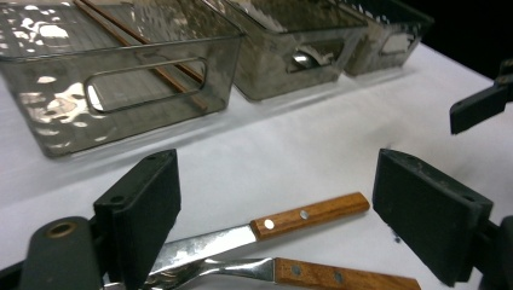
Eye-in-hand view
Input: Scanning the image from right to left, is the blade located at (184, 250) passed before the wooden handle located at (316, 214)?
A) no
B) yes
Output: A
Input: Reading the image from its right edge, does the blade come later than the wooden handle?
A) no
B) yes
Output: B
